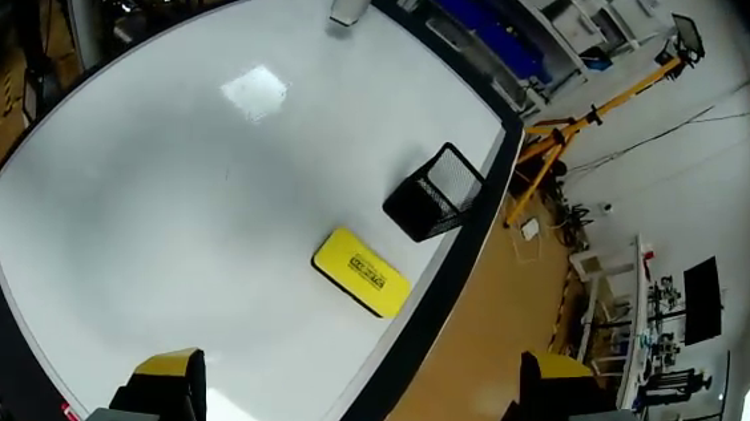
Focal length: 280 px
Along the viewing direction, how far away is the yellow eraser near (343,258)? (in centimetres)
Roughly 29.6 centimetres.
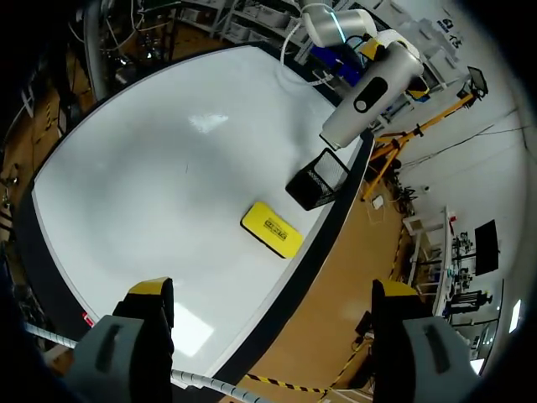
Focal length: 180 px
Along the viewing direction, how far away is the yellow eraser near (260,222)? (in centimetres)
Roughly 29.5 centimetres.
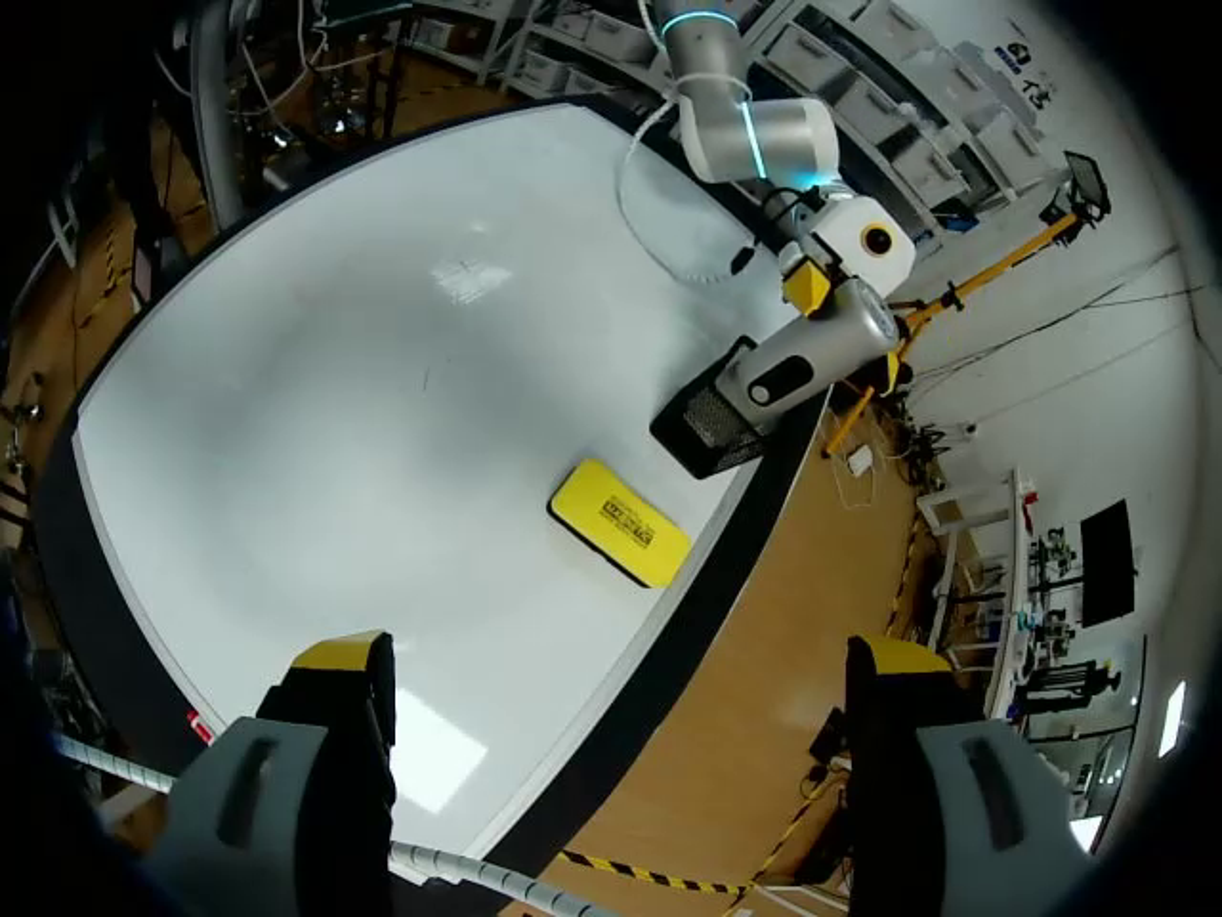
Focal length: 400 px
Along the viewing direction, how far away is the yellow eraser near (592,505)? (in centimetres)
Roughly 29.5 centimetres.
